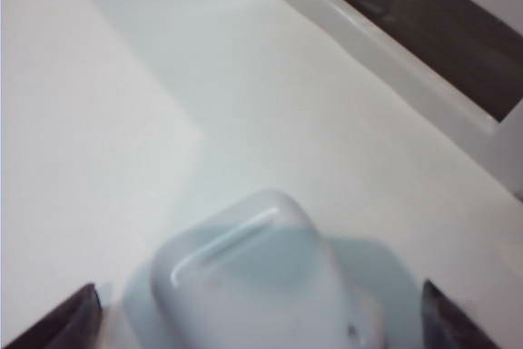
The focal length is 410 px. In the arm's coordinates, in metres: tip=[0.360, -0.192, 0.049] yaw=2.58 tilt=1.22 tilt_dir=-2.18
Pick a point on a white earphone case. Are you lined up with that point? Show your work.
White earphone case: pixel (262, 278)
Going straight down, the gripper lands at: (258, 299)
Offset right in the image ≈ 0.001 m
Offset up in the image ≈ 0.003 m
Image right, in the arm's axes = (cos(yaw), sin(yaw)) = (cos(2.58), sin(2.58)) = (-0.846, 0.533)
Image up, in the arm's axes = (-sin(yaw), cos(yaw)) = (-0.533, -0.846)
Move = offset right · image right + offset up · image up = 0.001 · (-0.846, 0.533) + 0.003 · (-0.533, -0.846) = (-0.002, -0.002) m
Goal = tip + move = (0.360, -0.192) + (-0.002, -0.002) = (0.358, -0.194) m
Length of the move = √((-0.002)² + (-0.002)²) = 0.003 m
Lined up (within 0.02 m)? 0.003 < 0.02, so yes
